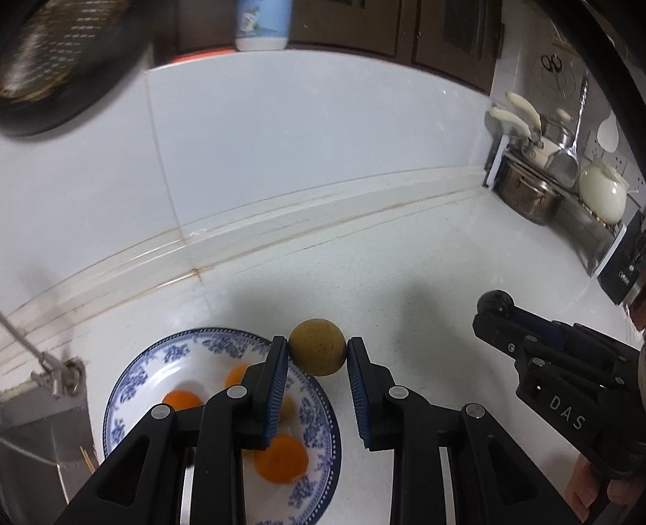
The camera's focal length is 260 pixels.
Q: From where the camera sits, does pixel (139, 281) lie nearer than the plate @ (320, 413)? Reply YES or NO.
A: NO.
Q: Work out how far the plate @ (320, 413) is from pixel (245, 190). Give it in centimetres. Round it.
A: Roughly 25 cm.
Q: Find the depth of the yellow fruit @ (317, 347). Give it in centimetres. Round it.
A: Roughly 11 cm.
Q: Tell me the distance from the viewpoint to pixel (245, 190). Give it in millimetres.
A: Roughly 290 mm.
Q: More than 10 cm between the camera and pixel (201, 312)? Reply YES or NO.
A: YES.
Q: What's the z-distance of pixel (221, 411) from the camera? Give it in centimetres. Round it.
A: Roughly 6 cm.
